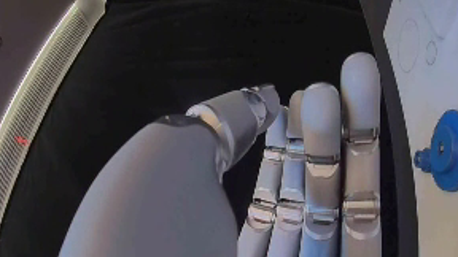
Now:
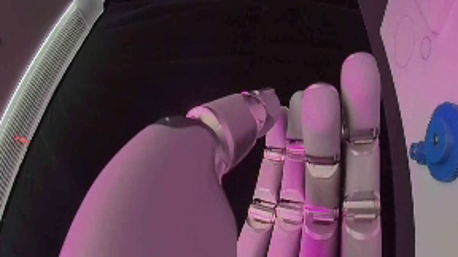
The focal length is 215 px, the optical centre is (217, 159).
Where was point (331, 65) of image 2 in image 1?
[331, 65]
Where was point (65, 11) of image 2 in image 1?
[67, 12]
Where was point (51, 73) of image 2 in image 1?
[52, 74]
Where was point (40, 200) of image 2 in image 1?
[41, 201]
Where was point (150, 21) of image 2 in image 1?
[151, 22]
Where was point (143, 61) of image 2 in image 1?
[145, 62]
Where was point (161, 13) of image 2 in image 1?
[162, 14]
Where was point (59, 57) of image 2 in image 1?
[60, 58]
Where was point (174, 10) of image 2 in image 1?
[175, 11]
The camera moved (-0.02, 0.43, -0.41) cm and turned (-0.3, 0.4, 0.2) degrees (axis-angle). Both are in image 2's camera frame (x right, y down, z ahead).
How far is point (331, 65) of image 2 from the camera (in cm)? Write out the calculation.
Match in image 1: (331, 65)
Lens distortion: too large to triangulate
Estimated depth ≈ 73.0 cm
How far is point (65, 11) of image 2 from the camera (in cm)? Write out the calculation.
Match in image 1: (67, 12)
Lens distortion: too large to triangulate
Estimated depth ≈ 112.0 cm
